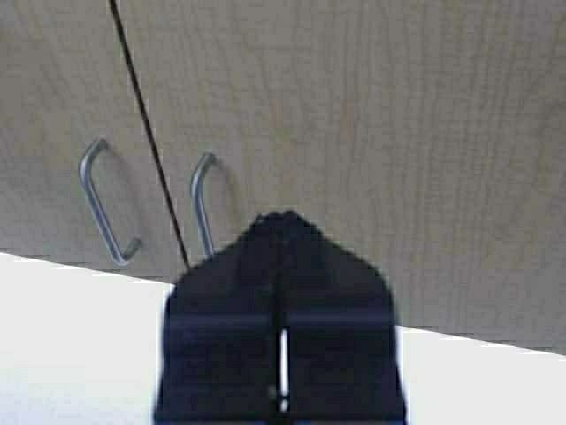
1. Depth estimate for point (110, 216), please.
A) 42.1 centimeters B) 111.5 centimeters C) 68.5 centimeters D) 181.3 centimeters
A
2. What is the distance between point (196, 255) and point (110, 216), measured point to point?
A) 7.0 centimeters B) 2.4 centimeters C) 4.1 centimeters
A
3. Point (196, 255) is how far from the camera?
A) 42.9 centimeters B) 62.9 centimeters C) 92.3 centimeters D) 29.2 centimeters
A
